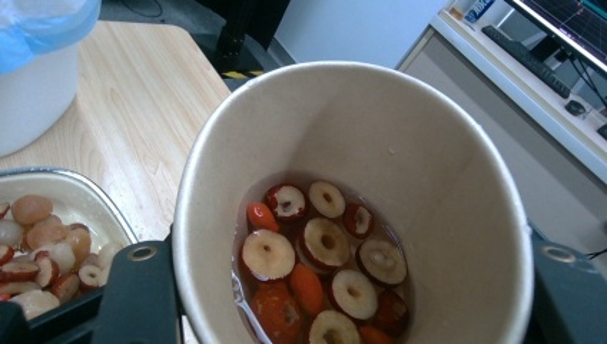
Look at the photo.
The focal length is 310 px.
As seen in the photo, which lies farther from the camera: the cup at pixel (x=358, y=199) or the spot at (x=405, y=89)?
The cup at pixel (x=358, y=199).
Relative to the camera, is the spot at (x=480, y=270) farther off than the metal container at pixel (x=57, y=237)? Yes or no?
No.
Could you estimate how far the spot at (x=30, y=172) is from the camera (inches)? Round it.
8 in.
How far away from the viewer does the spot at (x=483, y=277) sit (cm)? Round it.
7 cm.
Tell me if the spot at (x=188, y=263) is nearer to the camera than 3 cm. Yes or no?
No.
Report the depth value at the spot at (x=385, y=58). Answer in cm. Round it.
142 cm.
